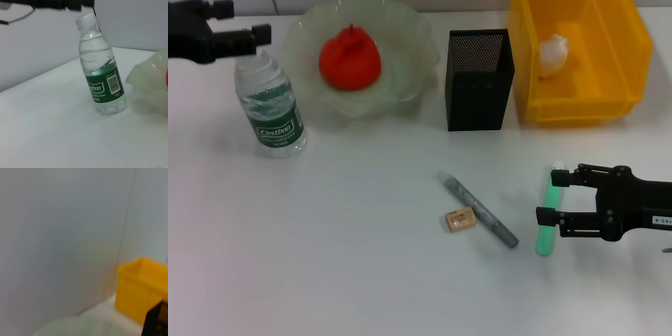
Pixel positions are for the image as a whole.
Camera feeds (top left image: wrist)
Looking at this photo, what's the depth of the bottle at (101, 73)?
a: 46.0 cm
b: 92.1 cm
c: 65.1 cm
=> a
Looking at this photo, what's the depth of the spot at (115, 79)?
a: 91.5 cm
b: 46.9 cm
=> b
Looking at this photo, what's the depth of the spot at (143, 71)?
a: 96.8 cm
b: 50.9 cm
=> b
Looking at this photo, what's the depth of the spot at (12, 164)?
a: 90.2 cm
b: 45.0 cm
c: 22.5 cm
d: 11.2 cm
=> b
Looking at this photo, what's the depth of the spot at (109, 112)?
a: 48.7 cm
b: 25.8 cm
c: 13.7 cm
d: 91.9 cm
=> a
